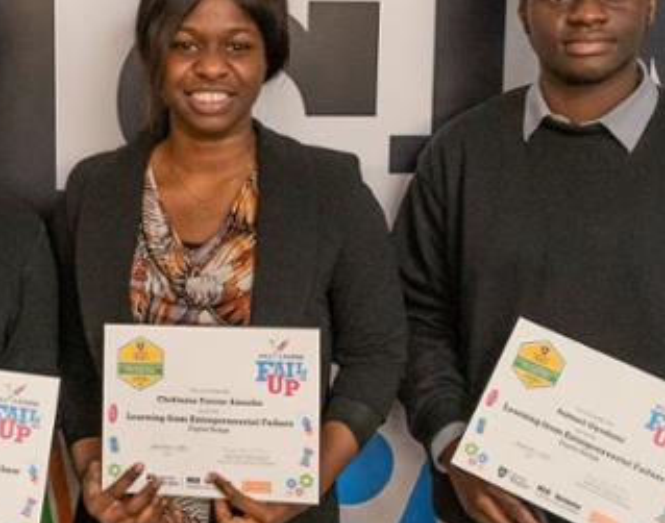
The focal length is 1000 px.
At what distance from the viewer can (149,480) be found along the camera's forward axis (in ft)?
4.95

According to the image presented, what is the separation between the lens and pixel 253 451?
4.98ft

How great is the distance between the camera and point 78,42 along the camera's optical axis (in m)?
1.92

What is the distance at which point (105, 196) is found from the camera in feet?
5.21

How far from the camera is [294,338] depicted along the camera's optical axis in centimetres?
149

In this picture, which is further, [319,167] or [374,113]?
[374,113]

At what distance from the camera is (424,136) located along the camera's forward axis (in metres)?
2.03

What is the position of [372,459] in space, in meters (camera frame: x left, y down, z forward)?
(-0.08, 0.41, 2.11)

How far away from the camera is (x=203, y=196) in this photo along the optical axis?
63.3 inches

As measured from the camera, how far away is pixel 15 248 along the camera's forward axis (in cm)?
154

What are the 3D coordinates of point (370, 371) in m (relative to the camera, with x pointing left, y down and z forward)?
(-0.06, 0.18, 1.64)

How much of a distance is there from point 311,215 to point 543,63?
48 centimetres

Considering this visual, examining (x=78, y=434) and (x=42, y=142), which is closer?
(x=78, y=434)

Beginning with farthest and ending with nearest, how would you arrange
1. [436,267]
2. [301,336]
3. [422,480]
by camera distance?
[422,480] → [436,267] → [301,336]

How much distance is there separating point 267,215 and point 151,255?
0.19 m

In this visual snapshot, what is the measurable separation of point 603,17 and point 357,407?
736 mm

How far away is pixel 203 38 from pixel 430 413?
0.72 meters

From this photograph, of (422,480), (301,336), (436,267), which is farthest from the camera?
(422,480)

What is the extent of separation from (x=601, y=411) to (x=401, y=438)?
0.61m

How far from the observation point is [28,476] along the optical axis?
1470mm

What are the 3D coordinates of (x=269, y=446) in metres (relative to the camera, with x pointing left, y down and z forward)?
(0.10, 0.28, 1.52)

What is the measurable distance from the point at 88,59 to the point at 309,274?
2.33 ft
